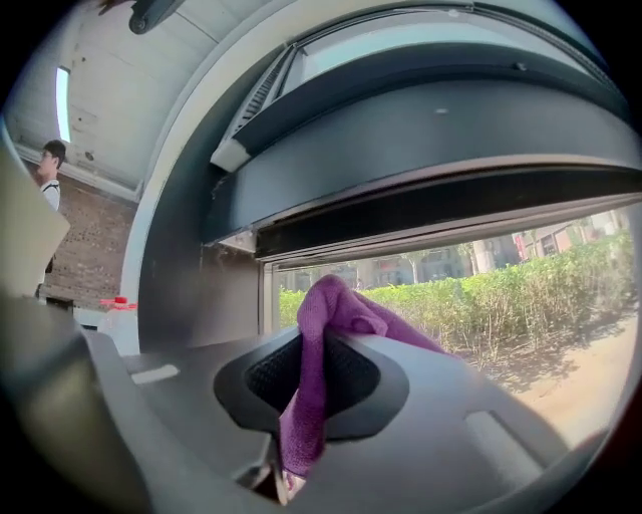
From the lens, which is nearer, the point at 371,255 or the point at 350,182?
the point at 350,182

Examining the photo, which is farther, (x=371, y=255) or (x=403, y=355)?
(x=371, y=255)

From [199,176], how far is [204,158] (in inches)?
0.89

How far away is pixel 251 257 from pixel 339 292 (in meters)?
0.111

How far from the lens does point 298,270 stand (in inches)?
7.02

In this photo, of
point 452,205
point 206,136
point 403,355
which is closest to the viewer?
point 403,355

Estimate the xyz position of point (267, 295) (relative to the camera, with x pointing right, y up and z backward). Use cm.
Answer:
(-6.2, -5.4, -17.4)

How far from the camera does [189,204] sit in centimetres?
11.2

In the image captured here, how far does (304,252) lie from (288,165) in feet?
0.267

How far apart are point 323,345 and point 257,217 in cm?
9.9

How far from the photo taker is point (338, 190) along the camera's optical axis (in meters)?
0.069

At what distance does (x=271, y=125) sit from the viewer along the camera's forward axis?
0.094 m

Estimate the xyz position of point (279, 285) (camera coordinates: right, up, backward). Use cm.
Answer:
(-5.1, -4.5, -18.9)

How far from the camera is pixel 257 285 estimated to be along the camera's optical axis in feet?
0.538

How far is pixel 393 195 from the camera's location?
10.7 centimetres

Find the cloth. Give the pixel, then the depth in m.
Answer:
(319, 354), 0.095 m

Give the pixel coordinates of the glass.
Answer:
[483,300]

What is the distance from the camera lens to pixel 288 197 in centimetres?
8.2

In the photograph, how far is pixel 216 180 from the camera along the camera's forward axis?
0.431 feet
